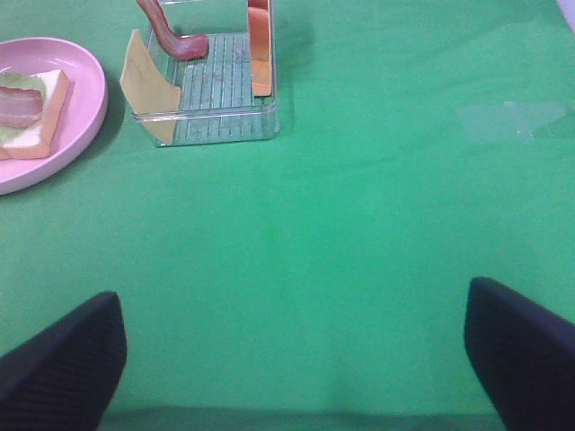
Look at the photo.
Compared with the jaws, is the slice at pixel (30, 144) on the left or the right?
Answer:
left
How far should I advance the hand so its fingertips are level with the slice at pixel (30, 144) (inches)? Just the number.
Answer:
12.3
